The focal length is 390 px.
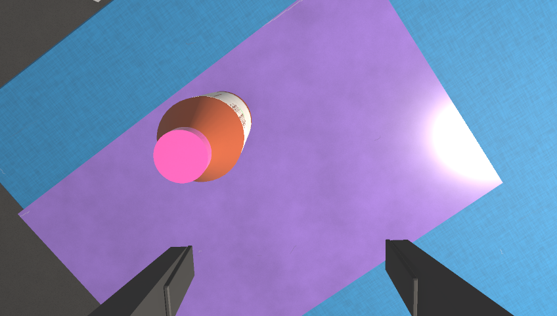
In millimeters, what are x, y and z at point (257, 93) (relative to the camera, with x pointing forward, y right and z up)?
(394, -21, 65)

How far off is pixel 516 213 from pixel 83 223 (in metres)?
0.474

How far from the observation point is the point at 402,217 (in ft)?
1.389

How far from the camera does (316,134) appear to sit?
1.323 ft

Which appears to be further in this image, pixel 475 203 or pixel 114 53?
pixel 475 203

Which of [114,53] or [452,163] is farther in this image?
[452,163]

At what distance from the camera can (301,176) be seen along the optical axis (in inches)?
16.22

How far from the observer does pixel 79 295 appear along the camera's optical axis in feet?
4.634

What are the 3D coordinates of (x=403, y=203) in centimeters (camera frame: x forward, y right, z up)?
(42.0, 13.6, -4.9)

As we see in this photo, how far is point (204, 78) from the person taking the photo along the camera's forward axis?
0.390 metres

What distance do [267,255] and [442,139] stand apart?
226 mm

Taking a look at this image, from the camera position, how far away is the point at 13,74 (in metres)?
1.252

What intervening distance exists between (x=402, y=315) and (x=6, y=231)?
4.686ft

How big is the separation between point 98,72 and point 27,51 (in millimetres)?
1084

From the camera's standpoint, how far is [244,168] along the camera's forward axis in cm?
40.9

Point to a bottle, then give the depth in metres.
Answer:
[192, 147], 0.212 metres

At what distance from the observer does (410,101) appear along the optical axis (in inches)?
15.68
